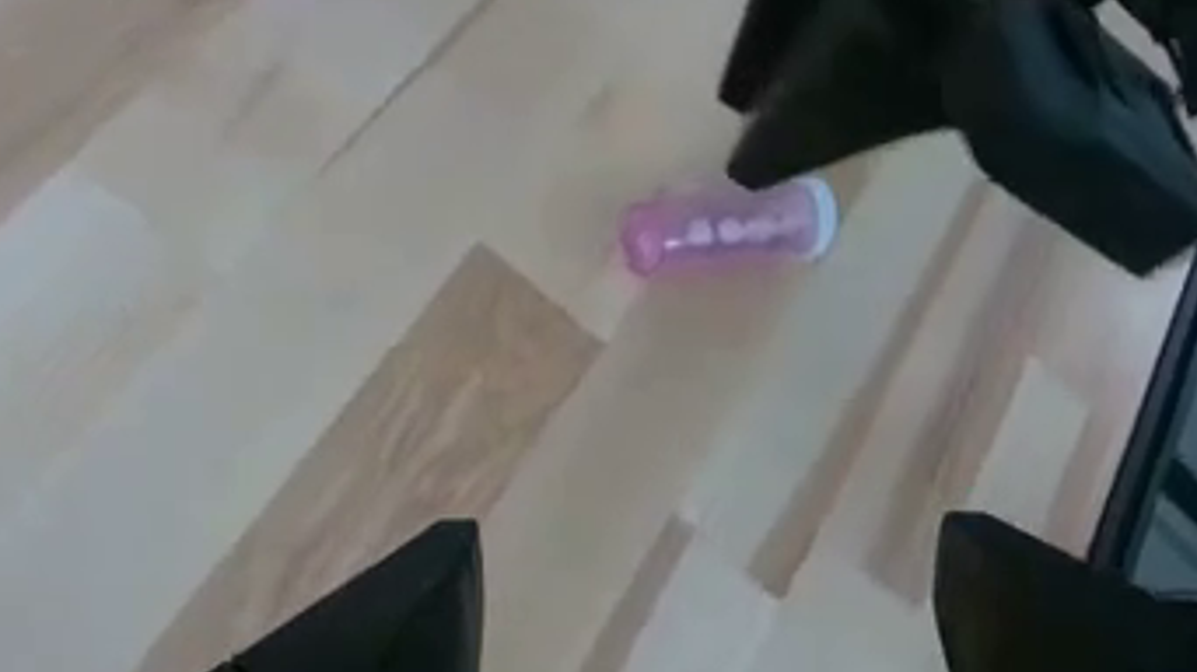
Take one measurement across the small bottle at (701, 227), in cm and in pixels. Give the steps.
Physical size: about 6.7 cm
Edge pixels: (620, 235), (833, 215)
Apparent size = sqrt((833 - 620)^2 + (235 - 215)^2) = 214 px
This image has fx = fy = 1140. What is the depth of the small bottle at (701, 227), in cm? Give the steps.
Depth = focal length * physical size / apparent size = 1140 * 6.7 / 214 = 35.7 cm
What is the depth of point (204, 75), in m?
0.289
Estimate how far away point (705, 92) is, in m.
0.364
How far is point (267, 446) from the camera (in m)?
0.274
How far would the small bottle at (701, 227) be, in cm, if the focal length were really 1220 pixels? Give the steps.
Depth = focal length * physical size / apparent size = 1220 * 6.7 / 214 = 38.2 cm
